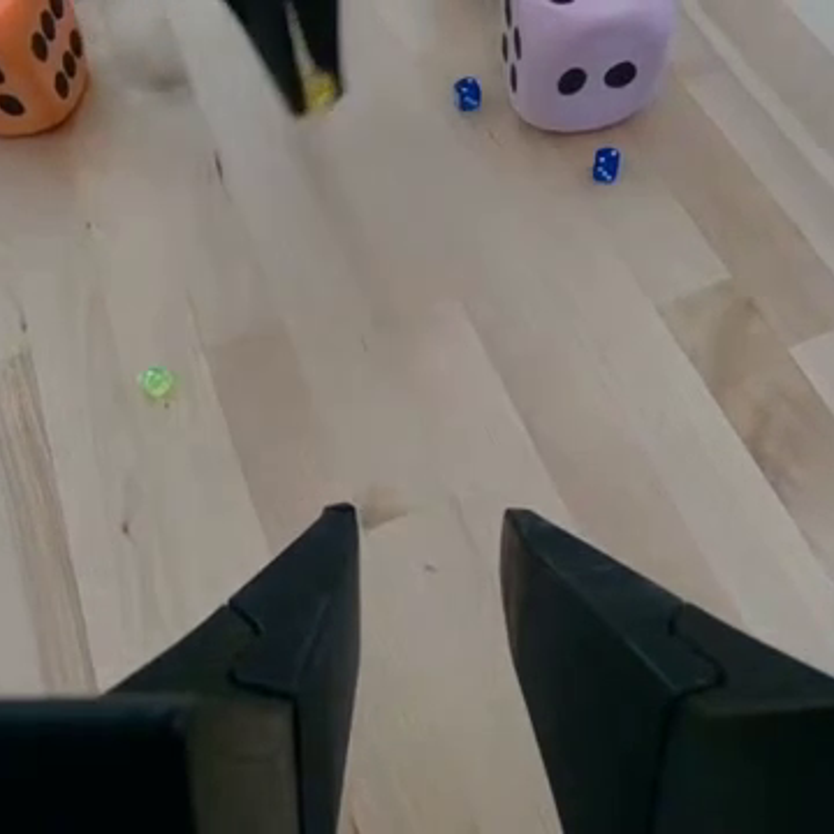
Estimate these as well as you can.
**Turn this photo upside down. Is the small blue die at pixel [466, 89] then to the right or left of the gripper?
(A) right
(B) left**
B

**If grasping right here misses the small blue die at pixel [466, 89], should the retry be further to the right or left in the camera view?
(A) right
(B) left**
A

